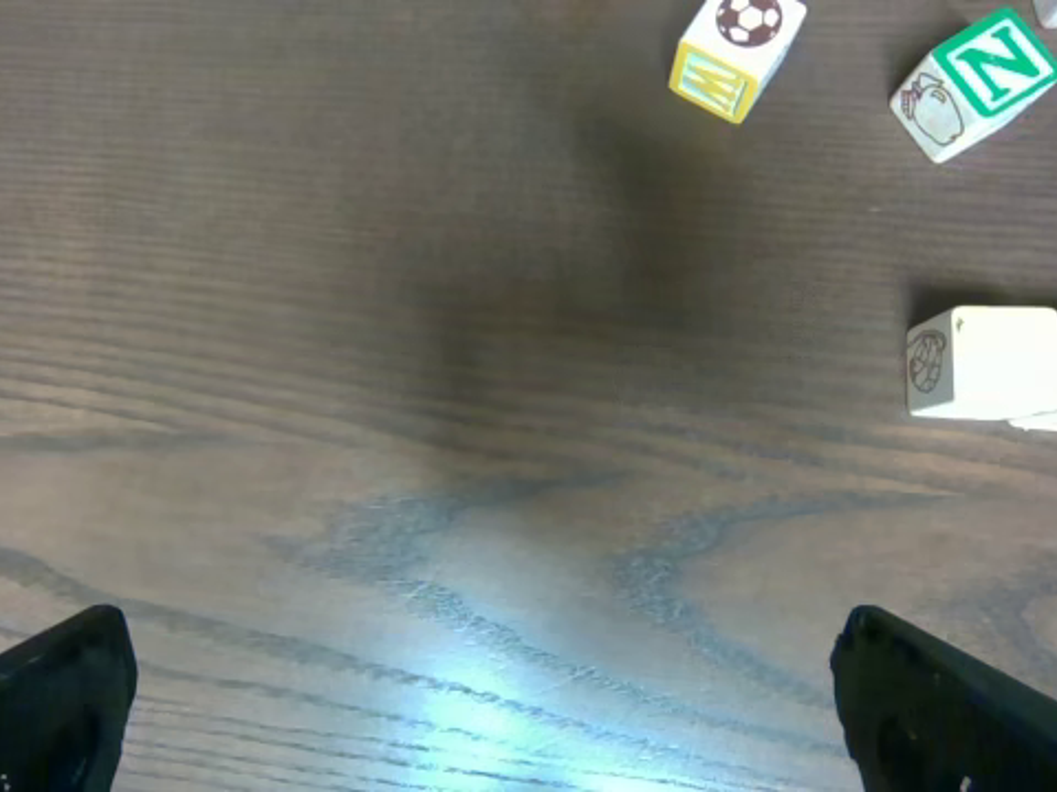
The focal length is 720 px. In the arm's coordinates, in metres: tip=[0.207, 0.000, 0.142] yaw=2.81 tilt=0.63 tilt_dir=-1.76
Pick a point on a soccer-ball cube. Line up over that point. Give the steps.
Soccer-ball cube: pixel (747, 31)
Spot straight below the gripper: (517, 570)
Gap right in the image ≈ 0.076 m
Gap up in the image ≈ 0.173 m
Image right, in the arm's axes = (cos(yaw), sin(yaw)) = (cos(2.81), sin(2.81)) = (-0.946, 0.326)
Image up, in the arm's axes = (-sin(yaw), cos(yaw)) = (-0.326, -0.946)
Move = gap right × image right + gap up × image up = 0.076 × (-0.946, 0.326) + 0.173 × (-0.326, -0.946) = (-0.128, -0.139) m
Target = tip + move = (0.207, 0.000) + (-0.128, -0.139) = (0.079, -0.139) m
Length of the move = √((-0.128)² + (-0.139)²) = 0.189 m
Lined up to begin with (within 0.02 m)? 0.189 ≥ 0.02, so no
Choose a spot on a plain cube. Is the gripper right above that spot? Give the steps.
Plain cube: pixel (983, 350)
Spot straight below the gripper: (517, 570)
Gap right in the image ≈ 0.138 m
Gap up in the image ≈ 0.067 m
Image right, in the arm's axes = (cos(yaw), sin(yaw)) = (cos(2.81), sin(2.81)) = (-0.946, 0.326)
Image up, in the arm's axes = (-sin(yaw), cos(yaw)) = (-0.326, -0.946)
Move = gap right × image right + gap up × image up = 0.138 × (-0.946, 0.326) + 0.067 × (-0.326, -0.946) = (-0.152, -0.018) m
Target = tip + move = (0.207, 0.000) + (-0.152, -0.018) = (0.055, -0.018) m
Length of the move = √((-0.152)² + (-0.018)²) = 0.153 m
Lined up (within 0.02 m)? 0.153 ≥ 0.02, so no
